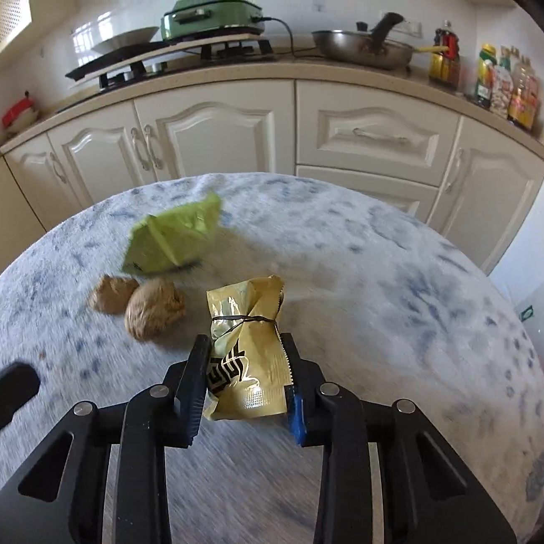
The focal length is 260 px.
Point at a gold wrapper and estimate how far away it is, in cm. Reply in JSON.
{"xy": [247, 356], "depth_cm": 9.5}
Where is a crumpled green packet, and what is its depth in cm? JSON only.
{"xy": [174, 240], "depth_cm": 12.7}
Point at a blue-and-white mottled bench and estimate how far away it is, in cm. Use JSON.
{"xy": [393, 293], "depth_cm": 14.0}
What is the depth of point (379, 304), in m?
0.137
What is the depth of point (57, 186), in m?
0.798
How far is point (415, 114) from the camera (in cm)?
38.9
